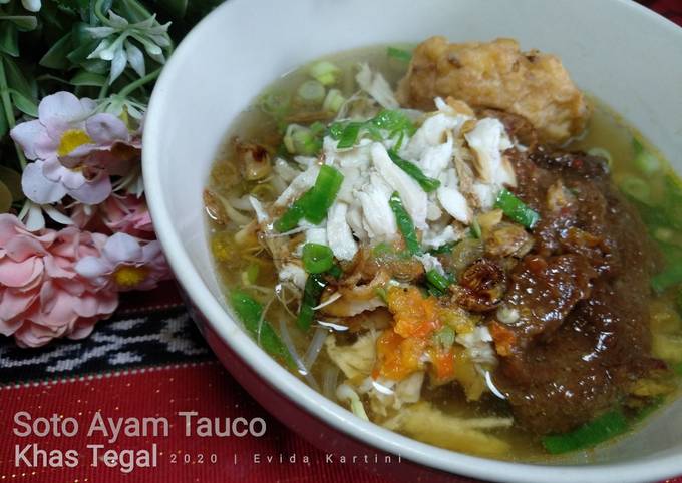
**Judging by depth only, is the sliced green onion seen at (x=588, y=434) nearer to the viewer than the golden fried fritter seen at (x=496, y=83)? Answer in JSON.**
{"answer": true}

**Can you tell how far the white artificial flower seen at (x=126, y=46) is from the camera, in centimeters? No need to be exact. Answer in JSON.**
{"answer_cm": 30}

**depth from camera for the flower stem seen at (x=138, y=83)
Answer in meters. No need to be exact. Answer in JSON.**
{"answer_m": 0.30}

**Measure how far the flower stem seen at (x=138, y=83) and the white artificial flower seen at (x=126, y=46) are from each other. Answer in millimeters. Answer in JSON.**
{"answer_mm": 13}

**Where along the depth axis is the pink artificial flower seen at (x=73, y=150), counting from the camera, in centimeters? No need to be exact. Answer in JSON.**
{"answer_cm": 29}

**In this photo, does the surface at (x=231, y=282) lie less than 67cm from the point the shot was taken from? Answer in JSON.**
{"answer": true}

